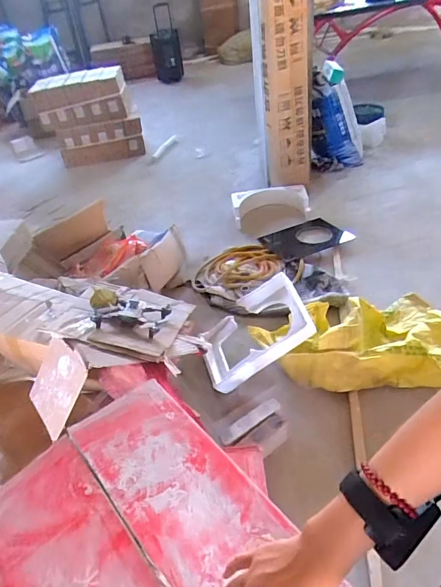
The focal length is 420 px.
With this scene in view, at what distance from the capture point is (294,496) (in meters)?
1.476

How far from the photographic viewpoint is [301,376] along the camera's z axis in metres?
1.560

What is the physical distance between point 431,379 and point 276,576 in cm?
135.6

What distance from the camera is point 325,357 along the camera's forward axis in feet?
5.033

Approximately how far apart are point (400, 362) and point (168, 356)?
87.2 cm

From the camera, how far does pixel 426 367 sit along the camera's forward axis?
59.74 inches

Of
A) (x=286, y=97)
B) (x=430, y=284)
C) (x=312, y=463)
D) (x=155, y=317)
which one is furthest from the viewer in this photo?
(x=286, y=97)

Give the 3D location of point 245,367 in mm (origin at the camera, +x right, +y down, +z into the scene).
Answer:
(94, 279, 1576)

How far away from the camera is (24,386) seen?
1388 millimetres

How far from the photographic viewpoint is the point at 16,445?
1177 mm

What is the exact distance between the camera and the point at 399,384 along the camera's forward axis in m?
1.543

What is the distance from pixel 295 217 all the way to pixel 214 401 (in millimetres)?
1343

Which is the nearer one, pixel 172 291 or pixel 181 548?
pixel 181 548

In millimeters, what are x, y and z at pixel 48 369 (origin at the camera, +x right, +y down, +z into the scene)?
(-484, 216, 1176)

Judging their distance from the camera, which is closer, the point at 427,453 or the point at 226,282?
the point at 427,453

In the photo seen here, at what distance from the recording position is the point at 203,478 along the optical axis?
1.851 ft

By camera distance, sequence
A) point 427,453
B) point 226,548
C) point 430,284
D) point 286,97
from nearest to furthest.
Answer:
point 427,453 < point 226,548 < point 430,284 < point 286,97

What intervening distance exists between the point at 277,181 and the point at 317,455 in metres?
1.837

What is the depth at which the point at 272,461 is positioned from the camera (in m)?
1.506

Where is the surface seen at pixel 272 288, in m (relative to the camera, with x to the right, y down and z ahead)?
(0.216, -0.021, 1.716)

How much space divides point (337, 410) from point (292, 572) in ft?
4.044

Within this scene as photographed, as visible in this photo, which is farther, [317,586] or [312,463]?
[312,463]

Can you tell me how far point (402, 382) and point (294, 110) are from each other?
5.521ft
